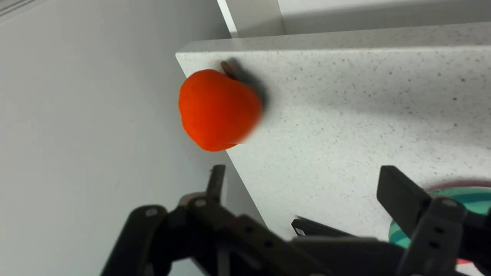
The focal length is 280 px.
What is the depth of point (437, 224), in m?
0.094
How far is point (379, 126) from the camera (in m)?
0.216
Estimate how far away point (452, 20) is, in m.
0.274
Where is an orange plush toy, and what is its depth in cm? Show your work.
Position in the image: (220, 106)
Endpoints: (187, 78), (245, 136)
Size in the image = √((245 − 187)² + (136 − 78)²) = 82 px
Actual size ≈ 7.7 cm
Distance from the camera = focal length × actual size / size in the image = 280 × 7.7 / 82 = 26.3 cm
